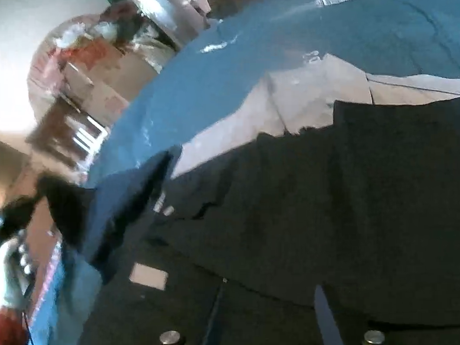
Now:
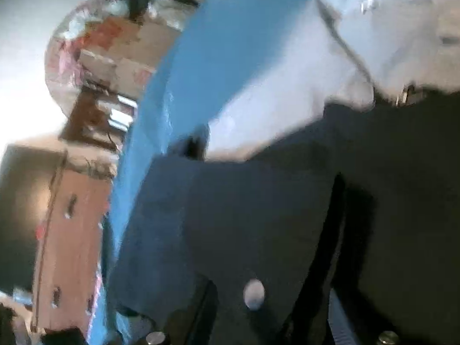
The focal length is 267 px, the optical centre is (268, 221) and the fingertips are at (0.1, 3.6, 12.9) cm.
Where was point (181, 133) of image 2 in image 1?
[158, 150]
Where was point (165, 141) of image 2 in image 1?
[142, 156]
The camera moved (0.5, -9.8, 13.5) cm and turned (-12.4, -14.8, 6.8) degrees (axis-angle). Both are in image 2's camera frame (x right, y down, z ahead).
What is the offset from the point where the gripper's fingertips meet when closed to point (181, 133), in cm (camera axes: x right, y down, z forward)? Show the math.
Same point in image 1: (158, 150)
Lens distortion: too large to triangulate
Depth by eye ≈ 27.3 cm
Right of the camera ≈ -9.6 cm
Down from the camera ≈ -9.7 cm
Offset = (right, down, depth) - fingertips = (-9.6, -9.7, 27.3) - (0.1, 3.6, 12.9) = (-9.7, -13.3, 14.4) cm
Between the fingers? no
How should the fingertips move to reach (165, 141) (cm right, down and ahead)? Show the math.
Same point in image 1: (142, 156)
Lens distortion: too large to triangulate
Depth by eye ≈ 30.5 cm
Right of the camera ≈ -12.8 cm
Down from the camera ≈ -9.9 cm
Offset = (right, down, depth) - fingertips = (-12.8, -9.9, 30.5) - (0.1, 3.6, 12.9) = (-12.9, -13.5, 17.6) cm
Between the fingers? no
